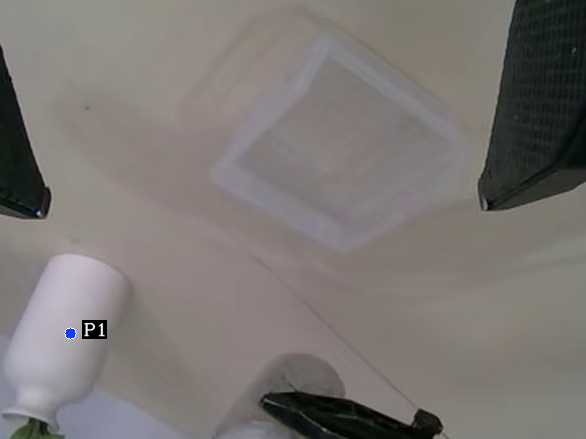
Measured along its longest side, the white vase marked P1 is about 14.0 cm.
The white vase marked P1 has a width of 7.6 cm.
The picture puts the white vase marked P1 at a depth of 53.4 cm.
